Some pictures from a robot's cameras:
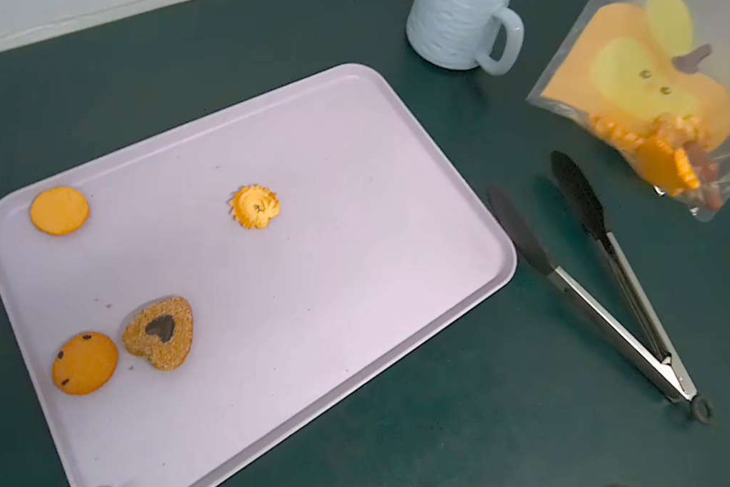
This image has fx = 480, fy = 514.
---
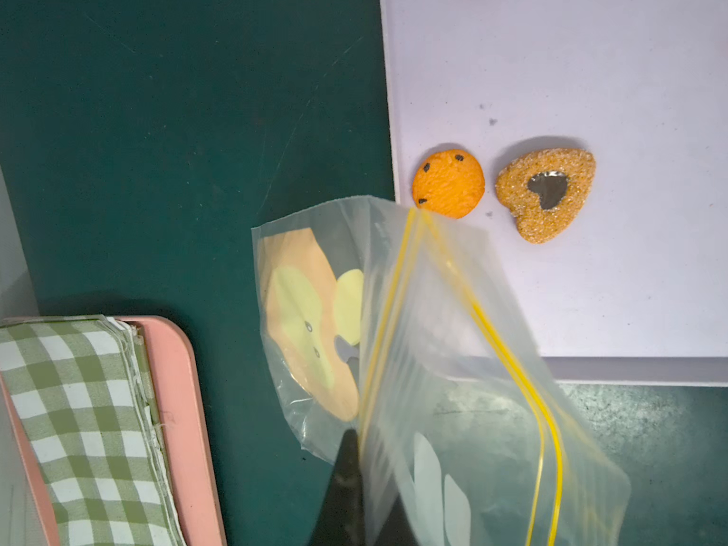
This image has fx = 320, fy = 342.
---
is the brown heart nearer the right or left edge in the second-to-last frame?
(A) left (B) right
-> A
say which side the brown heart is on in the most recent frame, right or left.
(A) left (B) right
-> B
